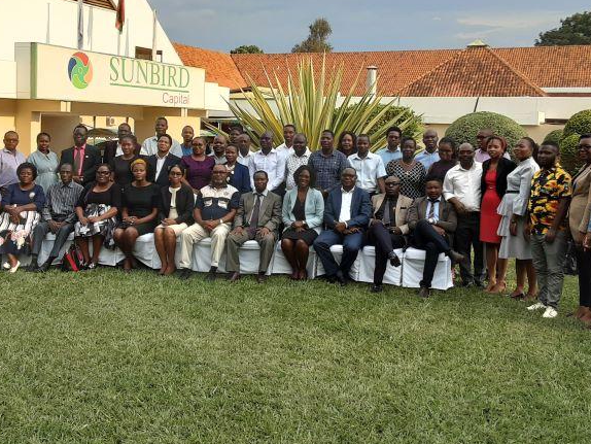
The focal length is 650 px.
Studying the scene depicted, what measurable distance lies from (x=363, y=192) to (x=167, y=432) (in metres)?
4.34

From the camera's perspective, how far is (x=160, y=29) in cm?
2067

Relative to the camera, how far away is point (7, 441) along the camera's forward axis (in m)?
3.95

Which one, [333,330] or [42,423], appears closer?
[42,423]

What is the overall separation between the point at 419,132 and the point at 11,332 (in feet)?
39.5

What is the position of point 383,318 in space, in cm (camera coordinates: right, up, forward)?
(85, -93, 640)

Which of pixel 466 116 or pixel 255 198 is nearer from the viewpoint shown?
pixel 255 198

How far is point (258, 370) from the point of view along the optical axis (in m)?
5.05

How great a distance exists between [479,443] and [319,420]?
3.25ft

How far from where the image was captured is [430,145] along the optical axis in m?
8.57

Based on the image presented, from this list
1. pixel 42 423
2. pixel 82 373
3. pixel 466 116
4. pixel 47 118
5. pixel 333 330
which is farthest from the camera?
pixel 47 118

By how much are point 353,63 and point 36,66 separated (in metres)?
24.1

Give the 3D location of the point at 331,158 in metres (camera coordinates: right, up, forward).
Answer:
(0.46, 0.82, 8.38)

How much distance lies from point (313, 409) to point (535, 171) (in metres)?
3.97

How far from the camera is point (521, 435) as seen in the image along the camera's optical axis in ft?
13.7

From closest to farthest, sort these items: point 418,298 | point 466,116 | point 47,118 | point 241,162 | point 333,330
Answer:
point 333,330, point 418,298, point 241,162, point 466,116, point 47,118

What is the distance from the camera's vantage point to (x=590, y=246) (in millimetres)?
6230

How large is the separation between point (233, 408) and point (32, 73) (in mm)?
11641

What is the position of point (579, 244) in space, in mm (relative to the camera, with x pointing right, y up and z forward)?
(2788, -218, 6484)

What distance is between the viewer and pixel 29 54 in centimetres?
1386

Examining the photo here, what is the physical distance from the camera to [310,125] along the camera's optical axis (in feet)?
39.4

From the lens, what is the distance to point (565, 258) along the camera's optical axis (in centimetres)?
698
